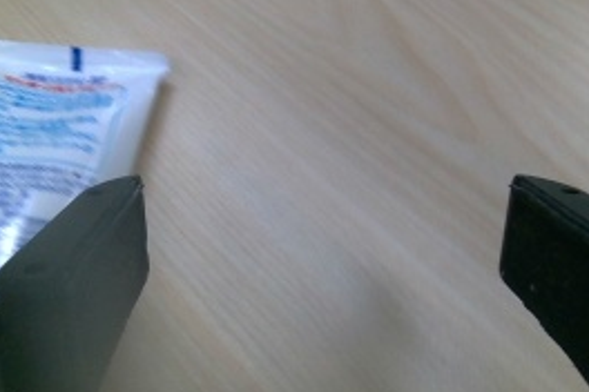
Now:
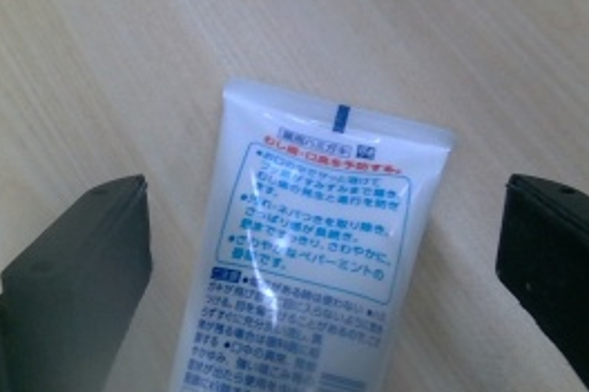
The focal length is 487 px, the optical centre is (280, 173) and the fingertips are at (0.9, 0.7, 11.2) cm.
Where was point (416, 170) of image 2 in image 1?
[134, 83]
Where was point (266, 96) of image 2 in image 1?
[13, 51]
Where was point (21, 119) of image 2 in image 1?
out of view
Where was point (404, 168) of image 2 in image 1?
[125, 83]
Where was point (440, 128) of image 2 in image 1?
[157, 53]
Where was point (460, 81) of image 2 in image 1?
[183, 26]
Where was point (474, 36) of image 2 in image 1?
out of view
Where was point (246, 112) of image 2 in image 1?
out of view
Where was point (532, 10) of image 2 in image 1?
out of view
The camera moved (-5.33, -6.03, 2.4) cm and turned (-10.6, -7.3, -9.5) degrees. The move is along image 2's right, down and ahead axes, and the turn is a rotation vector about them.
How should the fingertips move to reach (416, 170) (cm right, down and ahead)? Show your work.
In image 1: (134, 83)
Lens distortion: small
Without the rotation = (134, 83) rotated by (10.6, 7.3, 9.5) degrees = (218, -29)
Disparity in y = -29 − 170 = -199 px
Pixels from centre = -29 − 173 = -202 px
Depth = (focal length × move down − pixels from centre × move ahead) / disparity = (487 × (-6.03) − (-202) × 2.4) / (-199) = (-2936.61 − (-484.8)) / (-199) = -2451.81 / (-199) = 12.3 cm
Right of the camera = (x − centre x) × depth / focal length = (416 − 280) × 12.3 / 487 = 3.4 cm
Down from the camera = (y − centre y) × depth / focal length = (170 − 173) × 12.3 / 487 = -0.1 cm
Offset = (right, down, depth) − fingertips = (3.4, -0.1, 12.3) − (0.9, 0.7, 11.2) = (2.5, -0.8, 1.1) cm
Between the fingers? maybe
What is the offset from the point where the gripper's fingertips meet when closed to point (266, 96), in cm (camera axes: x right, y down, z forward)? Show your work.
In image 1: (13, 51)
Lens distortion: small
Without the rotation = (13, 51) rotated by (10.6, 7.3, 9.5) degrees = (104, -79)
Disparity in y = -79 − 96 = -175 px
Pixels from centre = -79 − 173 = -252 px
Depth = (focal length × move down − pixels from centre × move ahead) / disparity = (487 × (-6.03) − (-252) × 2.4) / (-175) = (-2936.61 − (-604.8)) / (-175) = -2331.81 / (-175) = 13.3 cm
Right of the camera = (x − centre x) × depth / focal length = (266 − 280) × 13.3 / 487 = -0.4 cm
Down from the camera = (y − centre y) × depth / focal length = (96 − 173) × 13.3 / 487 = -2.1 cm
Offset = (right, down, depth) − fingertips = (-0.4, -2.1, 13.3) − (0.9, 0.7, 11.2) = (-1.3, -2.8, 2.1) cm
Between the fingers? no
